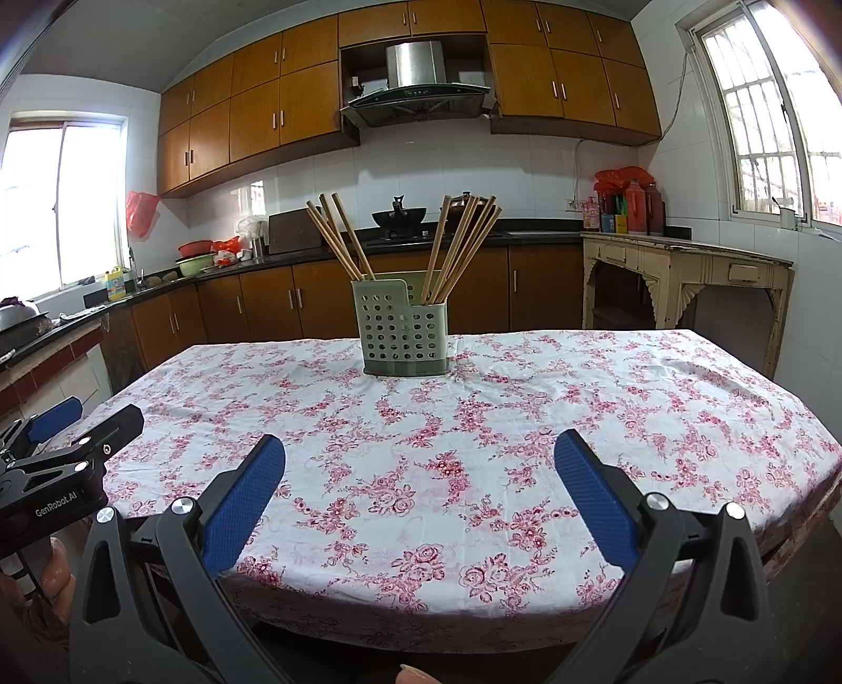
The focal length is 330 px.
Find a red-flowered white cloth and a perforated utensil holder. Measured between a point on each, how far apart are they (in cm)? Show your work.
Red-flowered white cloth: at (422, 521), depth ≈ 22.8 cm
Perforated utensil holder: at (401, 333), depth ≈ 45.9 cm
Difference across the image ≈ 15.5 cm
Depth difference = 45.9 − 22.8 = 23.1 cm
Total distance = √(difference across the image² + depth difference²) = √(15.5² + 23.1²) = 27.8 cm
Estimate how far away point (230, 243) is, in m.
2.100
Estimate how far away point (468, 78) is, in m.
1.682
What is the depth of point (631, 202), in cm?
153.5
